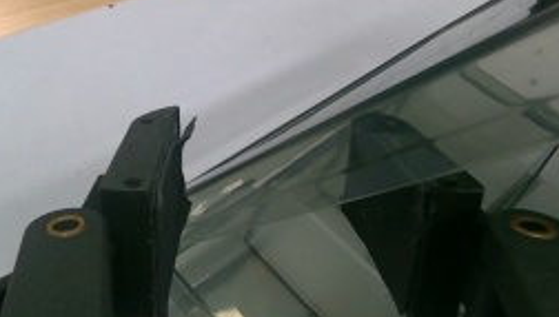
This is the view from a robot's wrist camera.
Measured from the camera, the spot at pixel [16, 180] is 0.187 meters away.
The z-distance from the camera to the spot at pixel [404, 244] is 0.089 meters.
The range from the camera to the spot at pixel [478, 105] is 0.071 meters.
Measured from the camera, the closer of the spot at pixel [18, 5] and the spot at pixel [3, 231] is the spot at pixel [3, 231].
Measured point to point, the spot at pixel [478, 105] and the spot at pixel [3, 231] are 0.170 meters apart.
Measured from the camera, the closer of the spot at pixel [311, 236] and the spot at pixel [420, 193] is the spot at pixel [420, 193].
